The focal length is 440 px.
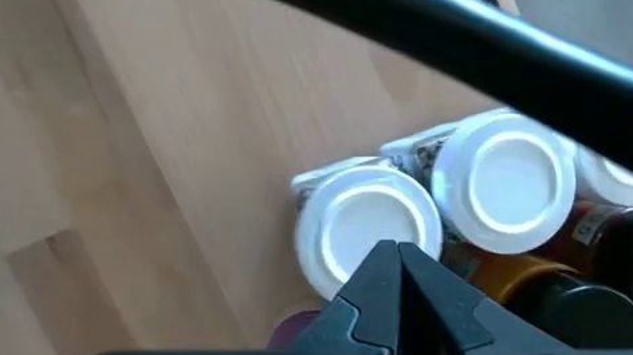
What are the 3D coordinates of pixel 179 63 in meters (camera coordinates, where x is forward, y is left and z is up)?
(0.228, 0.069, 0.058)

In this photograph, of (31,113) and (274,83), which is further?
(31,113)

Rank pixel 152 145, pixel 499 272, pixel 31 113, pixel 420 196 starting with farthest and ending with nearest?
pixel 31 113, pixel 152 145, pixel 499 272, pixel 420 196

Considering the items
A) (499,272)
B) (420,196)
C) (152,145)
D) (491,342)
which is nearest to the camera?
(491,342)

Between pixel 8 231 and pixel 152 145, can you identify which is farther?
pixel 8 231

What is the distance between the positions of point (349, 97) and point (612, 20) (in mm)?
1204

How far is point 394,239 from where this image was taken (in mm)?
126

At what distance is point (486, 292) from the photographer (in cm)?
15.5

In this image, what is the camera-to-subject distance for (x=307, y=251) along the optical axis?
127 millimetres

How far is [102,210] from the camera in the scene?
0.275 m

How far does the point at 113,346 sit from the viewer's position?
0.279 m

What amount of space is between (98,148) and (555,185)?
9.91 inches

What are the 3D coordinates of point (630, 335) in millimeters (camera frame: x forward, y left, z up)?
(130, -103, -52)

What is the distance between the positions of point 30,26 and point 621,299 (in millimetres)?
325

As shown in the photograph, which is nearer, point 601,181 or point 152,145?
point 601,181

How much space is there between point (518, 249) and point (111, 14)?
0.712ft

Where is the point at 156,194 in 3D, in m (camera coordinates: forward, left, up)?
(0.276, 0.097, -0.011)

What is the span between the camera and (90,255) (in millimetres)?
276

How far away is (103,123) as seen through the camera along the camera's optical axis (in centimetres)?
27.3

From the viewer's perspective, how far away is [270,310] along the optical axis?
9.27 inches

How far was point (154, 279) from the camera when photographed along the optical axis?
0.278 meters

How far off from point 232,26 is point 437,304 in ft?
0.647

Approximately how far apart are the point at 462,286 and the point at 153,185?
0.236m
